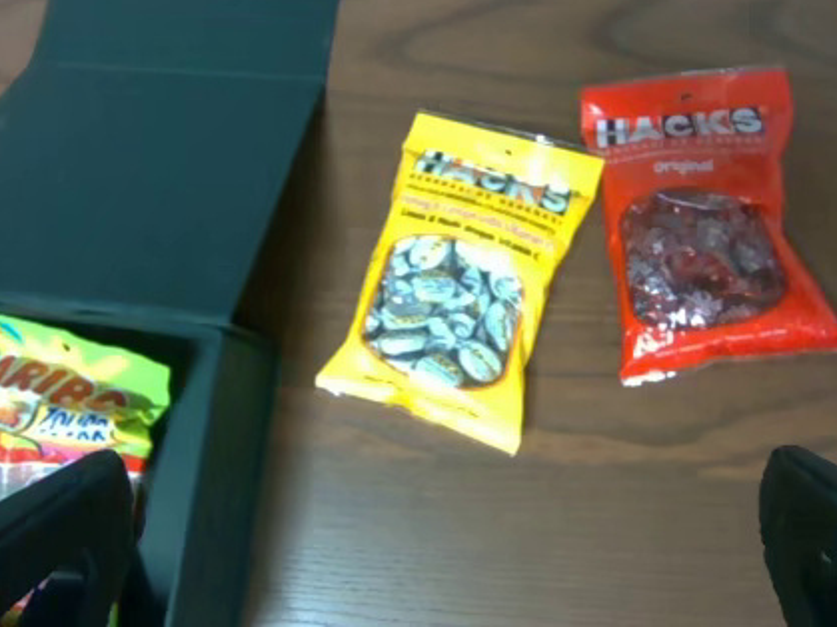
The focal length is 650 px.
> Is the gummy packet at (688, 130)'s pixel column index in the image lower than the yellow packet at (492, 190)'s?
No
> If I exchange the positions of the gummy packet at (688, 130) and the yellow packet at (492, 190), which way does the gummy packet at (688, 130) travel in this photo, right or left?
Left
